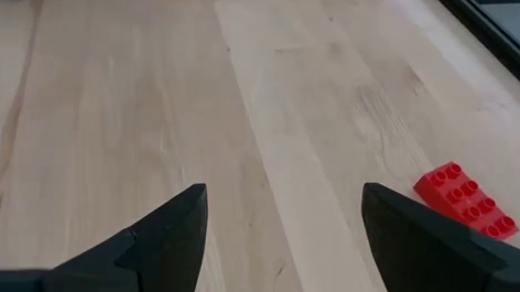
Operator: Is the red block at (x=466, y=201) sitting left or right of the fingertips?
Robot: right
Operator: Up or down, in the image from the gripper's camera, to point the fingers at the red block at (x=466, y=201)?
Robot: down
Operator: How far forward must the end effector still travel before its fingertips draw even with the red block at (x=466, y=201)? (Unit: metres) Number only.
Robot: 0.119
